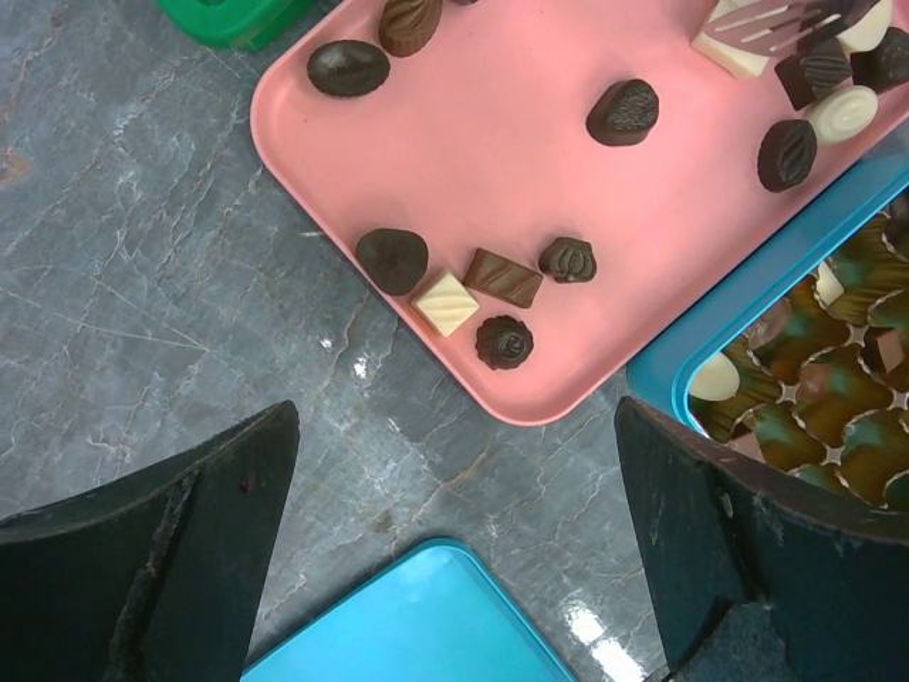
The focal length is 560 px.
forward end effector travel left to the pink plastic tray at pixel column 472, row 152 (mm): 168
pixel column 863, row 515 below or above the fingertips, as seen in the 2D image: below
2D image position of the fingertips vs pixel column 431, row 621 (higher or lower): higher
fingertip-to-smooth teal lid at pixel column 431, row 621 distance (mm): 218
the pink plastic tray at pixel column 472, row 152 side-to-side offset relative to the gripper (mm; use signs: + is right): 7
